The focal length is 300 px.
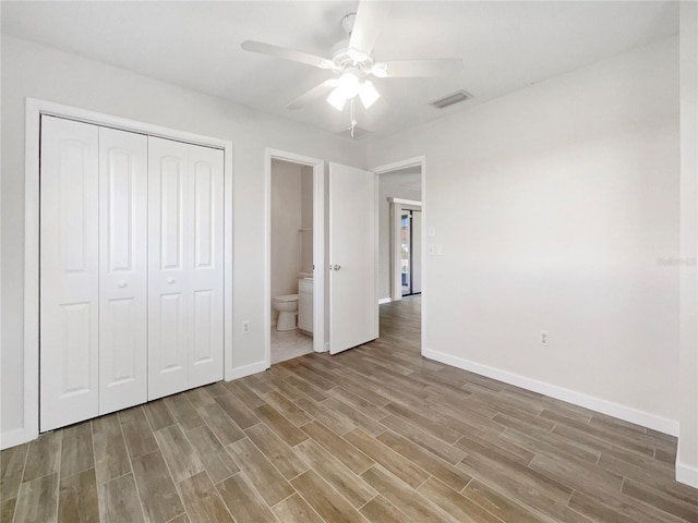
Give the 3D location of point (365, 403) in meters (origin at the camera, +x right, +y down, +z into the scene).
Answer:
(0.13, 1.10, 2.33)

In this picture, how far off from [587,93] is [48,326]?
4068 millimetres

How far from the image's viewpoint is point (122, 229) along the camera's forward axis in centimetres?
221

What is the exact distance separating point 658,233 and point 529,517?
1.88 m

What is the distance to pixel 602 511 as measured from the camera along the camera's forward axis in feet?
4.54

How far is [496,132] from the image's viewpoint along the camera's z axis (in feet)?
8.89

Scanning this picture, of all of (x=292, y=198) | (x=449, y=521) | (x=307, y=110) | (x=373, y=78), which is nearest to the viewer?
(x=449, y=521)

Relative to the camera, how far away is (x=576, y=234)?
229 centimetres

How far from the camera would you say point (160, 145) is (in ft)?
7.77

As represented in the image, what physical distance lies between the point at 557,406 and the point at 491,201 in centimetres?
174

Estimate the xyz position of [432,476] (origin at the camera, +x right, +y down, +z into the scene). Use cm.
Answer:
(44, 113, 159)

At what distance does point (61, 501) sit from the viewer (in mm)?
1433

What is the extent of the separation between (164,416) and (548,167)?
3466 millimetres

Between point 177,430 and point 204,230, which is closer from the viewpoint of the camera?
point 177,430

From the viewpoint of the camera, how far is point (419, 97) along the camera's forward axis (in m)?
2.66

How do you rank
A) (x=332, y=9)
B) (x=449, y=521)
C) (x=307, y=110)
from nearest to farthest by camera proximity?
(x=449, y=521) → (x=332, y=9) → (x=307, y=110)

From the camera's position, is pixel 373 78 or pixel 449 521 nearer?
pixel 449 521

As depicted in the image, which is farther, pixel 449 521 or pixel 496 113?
pixel 496 113

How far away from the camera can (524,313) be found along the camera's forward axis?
8.50 ft

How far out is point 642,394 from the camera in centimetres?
204

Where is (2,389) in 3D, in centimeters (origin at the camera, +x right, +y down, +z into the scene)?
(-209, 77, 182)

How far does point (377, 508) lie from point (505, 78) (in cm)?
297

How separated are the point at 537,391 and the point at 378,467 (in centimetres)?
163
